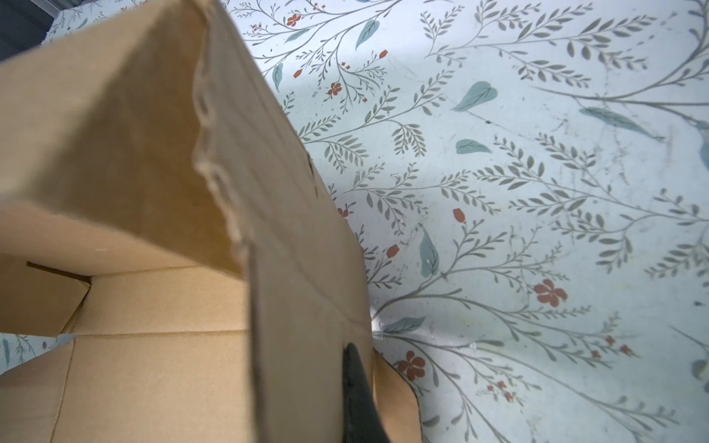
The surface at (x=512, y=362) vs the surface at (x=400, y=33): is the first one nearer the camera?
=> yes
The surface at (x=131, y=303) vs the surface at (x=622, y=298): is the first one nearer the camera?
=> no
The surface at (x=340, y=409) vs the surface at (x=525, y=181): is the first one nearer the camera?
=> yes
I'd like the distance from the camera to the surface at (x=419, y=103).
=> roughly 19.9 cm
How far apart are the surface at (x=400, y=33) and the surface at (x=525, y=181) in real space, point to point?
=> roughly 15.9 cm
